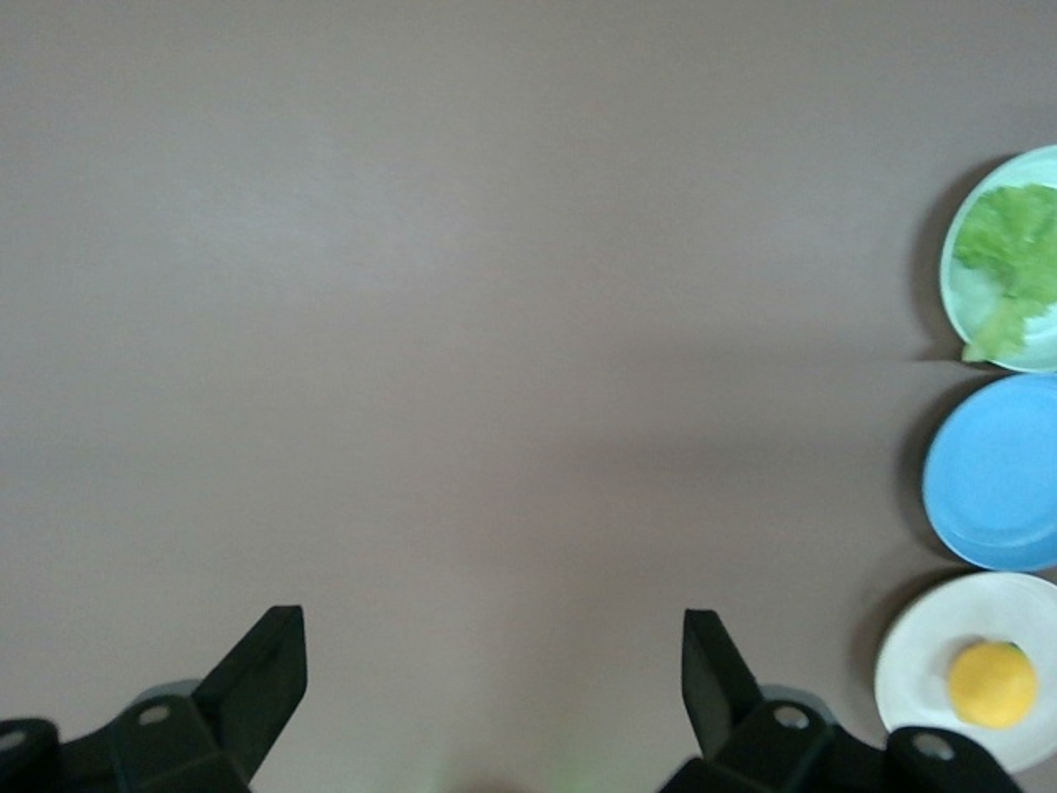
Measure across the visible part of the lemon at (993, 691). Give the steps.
Physical span ≈ 8.2 cm
Edge pixels: (993, 641), (993, 727)
Span in the image = 727 − 641 = 86 px
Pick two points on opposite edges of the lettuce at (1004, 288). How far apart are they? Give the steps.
Physical span ≈ 14.9 cm
Edge pixels: (1004, 187), (1004, 356)
Span in the image = 356 − 187 = 169 px
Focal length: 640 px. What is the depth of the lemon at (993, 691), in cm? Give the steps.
Depth = focal length × physical span / span in the image = 640 × 8.2 / 86 = 61.0 cm
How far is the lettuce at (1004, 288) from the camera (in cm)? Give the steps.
Depth = focal length × physical span / span in the image = 640 × 14.9 / 169 = 56.4 cm
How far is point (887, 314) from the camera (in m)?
0.599
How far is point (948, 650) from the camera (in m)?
0.660
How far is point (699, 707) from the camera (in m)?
0.134
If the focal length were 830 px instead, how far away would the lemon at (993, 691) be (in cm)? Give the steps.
Depth = focal length × physical span / span in the image = 830 × 8.2 / 86 = 79.1 cm
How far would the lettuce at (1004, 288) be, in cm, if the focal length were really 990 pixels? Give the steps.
Depth = focal length × physical span / span in the image = 990 × 14.9 / 169 = 87.3 cm
